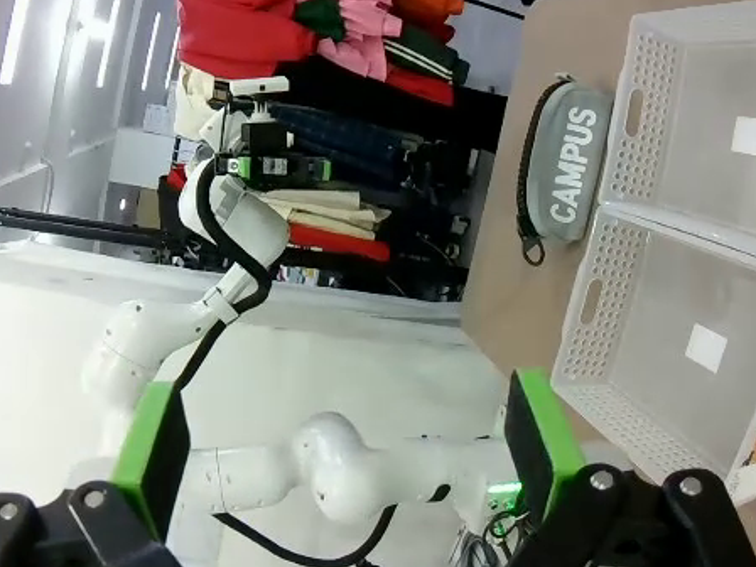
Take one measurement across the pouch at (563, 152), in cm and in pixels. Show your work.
Real size ≈ 23.7 cm
Opposite edges: (541, 264), (577, 82)
Apparent size = √((577 − 541)² + (264 − 82)²) = 186 px
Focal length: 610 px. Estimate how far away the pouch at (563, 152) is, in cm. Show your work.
Distance = focal length × real size / apparent size = 610 × 23.7 / 186 = 77.7 cm
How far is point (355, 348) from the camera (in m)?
2.020
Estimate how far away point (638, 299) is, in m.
0.624
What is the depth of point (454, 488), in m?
0.939
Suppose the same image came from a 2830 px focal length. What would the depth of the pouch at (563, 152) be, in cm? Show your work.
Distance = focal length × real size / apparent size = 2830 × 23.7 / 186 = 360.6 cm
